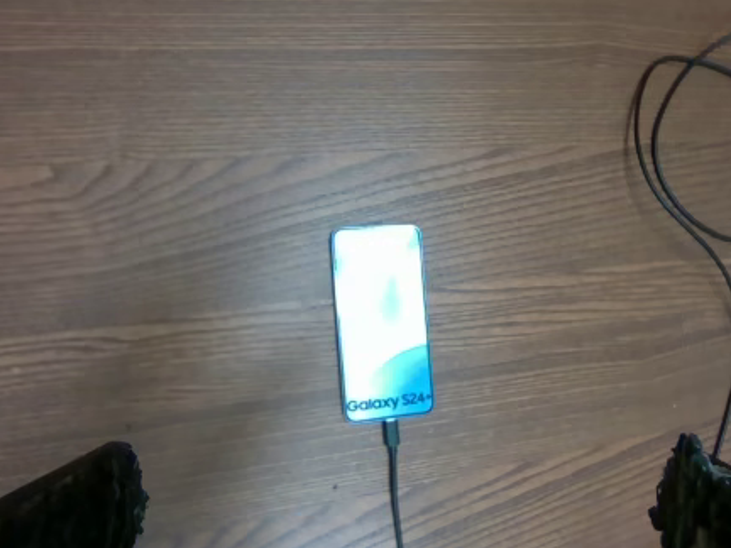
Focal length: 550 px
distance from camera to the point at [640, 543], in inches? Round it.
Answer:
19 in or so.
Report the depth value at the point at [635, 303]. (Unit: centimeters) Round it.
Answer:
Estimated at 51 cm.
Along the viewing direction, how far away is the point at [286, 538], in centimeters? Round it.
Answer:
About 43 cm.
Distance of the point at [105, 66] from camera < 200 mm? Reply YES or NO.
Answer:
NO.
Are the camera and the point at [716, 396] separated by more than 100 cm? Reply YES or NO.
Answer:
NO.
